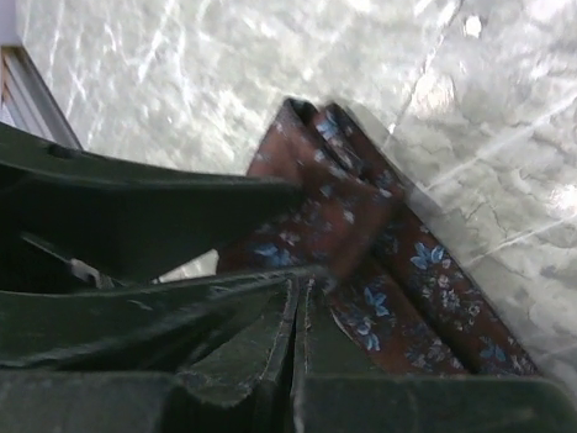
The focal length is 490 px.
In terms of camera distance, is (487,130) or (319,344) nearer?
(319,344)

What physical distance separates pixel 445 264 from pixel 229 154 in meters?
0.14

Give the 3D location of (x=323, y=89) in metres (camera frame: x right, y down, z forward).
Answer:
(0.015, -0.052, 0.201)

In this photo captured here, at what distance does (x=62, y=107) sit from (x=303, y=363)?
0.47 m

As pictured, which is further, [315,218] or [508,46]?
[315,218]

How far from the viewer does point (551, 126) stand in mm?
133

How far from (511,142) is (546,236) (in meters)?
0.03

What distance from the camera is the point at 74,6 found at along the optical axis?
1.346 feet

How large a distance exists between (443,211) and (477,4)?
0.216ft

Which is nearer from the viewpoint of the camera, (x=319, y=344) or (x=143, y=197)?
(x=319, y=344)

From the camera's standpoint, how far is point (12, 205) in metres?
0.15

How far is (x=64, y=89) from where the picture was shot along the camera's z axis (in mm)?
464

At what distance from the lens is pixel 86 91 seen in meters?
0.42

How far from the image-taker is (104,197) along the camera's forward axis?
0.504 feet

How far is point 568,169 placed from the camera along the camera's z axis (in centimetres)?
13.1

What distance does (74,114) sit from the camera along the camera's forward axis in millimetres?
453

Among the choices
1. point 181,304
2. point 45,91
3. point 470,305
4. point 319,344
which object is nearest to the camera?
point 319,344

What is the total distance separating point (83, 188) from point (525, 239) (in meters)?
0.14

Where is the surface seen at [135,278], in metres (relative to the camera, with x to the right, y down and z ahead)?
(-0.058, 0.023, 0.185)

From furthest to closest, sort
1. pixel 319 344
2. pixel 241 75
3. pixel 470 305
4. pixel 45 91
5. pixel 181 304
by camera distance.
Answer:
1. pixel 45 91
2. pixel 241 75
3. pixel 470 305
4. pixel 181 304
5. pixel 319 344

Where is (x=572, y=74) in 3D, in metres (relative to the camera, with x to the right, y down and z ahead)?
(0.077, -0.038, 0.127)

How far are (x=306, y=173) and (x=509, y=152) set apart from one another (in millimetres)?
70

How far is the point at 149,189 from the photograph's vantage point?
0.16m
